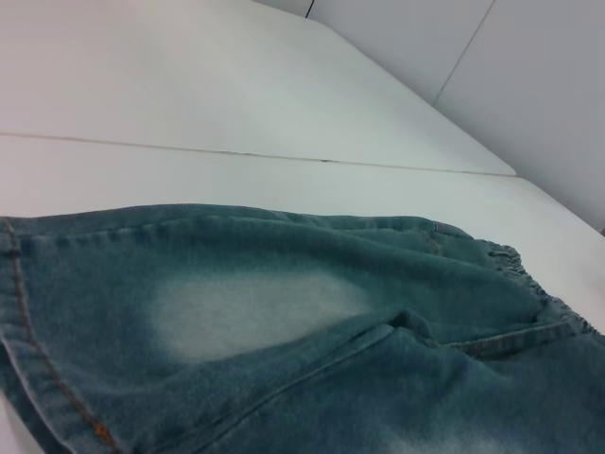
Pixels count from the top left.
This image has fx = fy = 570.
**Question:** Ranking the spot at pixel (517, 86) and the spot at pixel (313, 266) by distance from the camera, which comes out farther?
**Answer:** spot at pixel (517, 86)

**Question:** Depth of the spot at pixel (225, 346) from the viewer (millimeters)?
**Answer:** 334

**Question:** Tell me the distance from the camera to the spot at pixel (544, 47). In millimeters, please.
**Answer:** 982

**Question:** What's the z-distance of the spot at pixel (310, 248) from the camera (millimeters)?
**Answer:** 433

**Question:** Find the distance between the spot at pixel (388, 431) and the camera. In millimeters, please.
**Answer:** 328

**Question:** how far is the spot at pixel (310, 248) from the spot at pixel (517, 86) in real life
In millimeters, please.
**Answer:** 743

